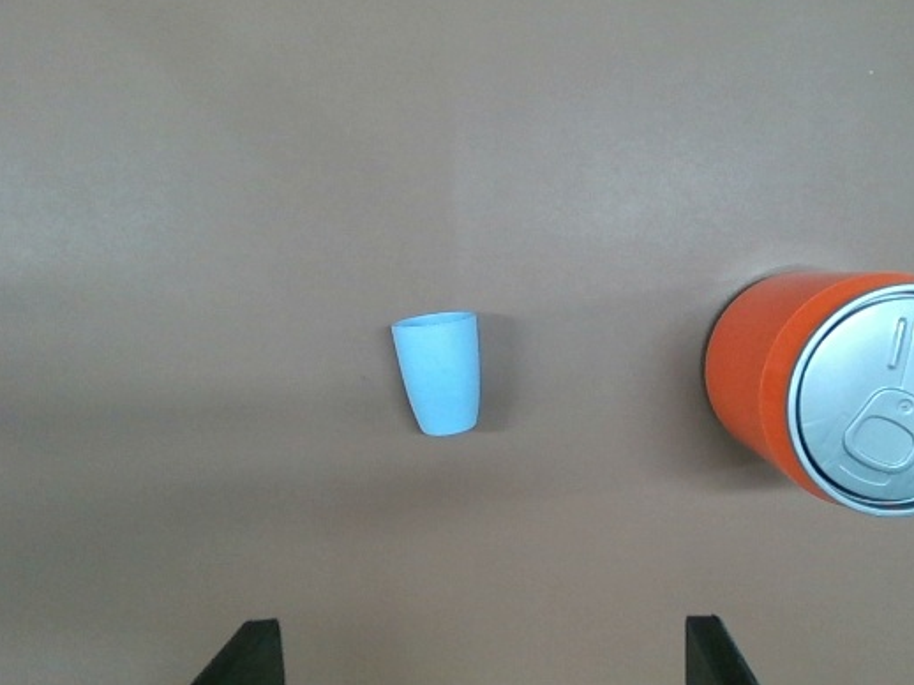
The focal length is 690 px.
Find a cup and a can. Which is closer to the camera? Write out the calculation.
Cup: at (438, 345), depth ≈ 60.6 cm
Can: at (869, 383), depth ≈ 47.0 cm
Depths: 47.0 < 60.6
Answer: can
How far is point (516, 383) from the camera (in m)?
0.682
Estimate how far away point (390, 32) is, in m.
0.627
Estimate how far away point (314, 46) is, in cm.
63.1
